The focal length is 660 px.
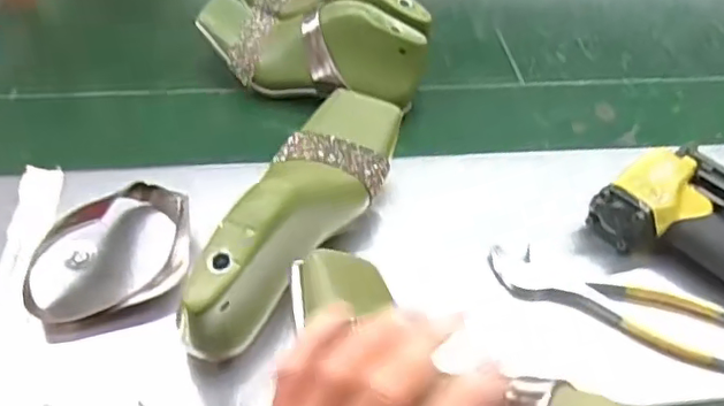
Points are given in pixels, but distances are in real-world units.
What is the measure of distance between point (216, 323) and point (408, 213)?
215mm

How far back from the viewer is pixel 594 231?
54.7 cm

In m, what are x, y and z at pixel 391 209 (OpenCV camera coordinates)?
(0.025, 0.006, 0.565)

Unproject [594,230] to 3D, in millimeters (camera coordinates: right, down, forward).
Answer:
(191, 22, 546)

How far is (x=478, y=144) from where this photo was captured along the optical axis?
706 mm

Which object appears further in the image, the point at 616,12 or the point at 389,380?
the point at 616,12

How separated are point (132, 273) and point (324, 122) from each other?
194 mm

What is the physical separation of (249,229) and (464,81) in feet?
1.45

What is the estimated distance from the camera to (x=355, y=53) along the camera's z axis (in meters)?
0.65

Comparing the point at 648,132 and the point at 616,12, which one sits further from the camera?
the point at 616,12

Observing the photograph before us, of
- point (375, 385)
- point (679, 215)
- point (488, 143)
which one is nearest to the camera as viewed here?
point (375, 385)

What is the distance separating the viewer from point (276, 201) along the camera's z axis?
41.8cm

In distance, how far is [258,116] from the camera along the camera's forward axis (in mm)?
723

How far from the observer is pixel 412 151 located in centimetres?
72.1

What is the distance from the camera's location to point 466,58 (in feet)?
2.60

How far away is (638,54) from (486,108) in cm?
22.8

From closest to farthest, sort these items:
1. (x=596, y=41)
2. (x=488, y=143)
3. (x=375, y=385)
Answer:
(x=375, y=385) < (x=488, y=143) < (x=596, y=41)

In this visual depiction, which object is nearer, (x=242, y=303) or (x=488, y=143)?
(x=242, y=303)

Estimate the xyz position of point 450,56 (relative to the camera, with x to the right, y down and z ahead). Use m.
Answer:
(0.107, -0.178, 0.795)

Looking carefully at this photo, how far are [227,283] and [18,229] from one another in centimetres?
22.1

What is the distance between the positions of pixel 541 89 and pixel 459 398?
1.776 feet

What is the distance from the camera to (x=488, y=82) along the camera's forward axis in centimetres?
75.9

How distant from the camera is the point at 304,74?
26.45 inches
